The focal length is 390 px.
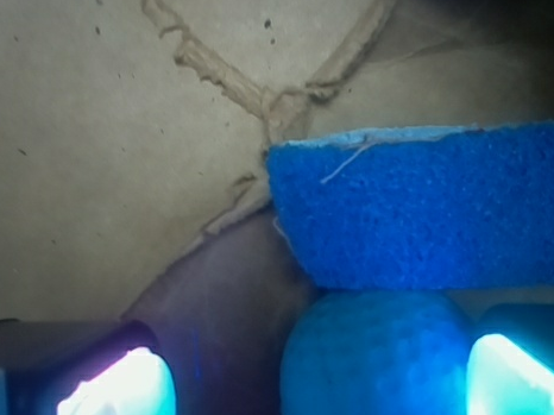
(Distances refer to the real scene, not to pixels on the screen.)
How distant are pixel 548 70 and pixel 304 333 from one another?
0.252ft

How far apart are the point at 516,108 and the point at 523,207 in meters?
0.031

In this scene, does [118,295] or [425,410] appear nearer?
[425,410]

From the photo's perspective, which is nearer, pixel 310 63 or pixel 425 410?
pixel 425 410

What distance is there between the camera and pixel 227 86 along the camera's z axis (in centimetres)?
8.4

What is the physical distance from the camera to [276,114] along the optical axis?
0.257 feet

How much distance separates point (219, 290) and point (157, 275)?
0.048 ft

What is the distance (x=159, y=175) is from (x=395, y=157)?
50 mm

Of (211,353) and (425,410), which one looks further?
(211,353)

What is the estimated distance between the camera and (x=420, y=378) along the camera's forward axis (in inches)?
2.49

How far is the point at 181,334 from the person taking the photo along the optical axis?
89 mm

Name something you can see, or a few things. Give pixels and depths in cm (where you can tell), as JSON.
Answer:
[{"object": "ball", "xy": [376, 388]}, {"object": "sponge", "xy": [472, 203], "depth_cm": 6.5}]

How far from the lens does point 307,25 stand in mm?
84

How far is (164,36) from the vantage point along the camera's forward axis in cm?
8.3

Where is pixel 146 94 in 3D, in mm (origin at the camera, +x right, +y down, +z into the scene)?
(-28, -24, 84)

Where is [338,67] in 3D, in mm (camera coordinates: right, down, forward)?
(13, -29, 80)

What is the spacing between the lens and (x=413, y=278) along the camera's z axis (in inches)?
2.66

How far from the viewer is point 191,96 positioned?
85 millimetres
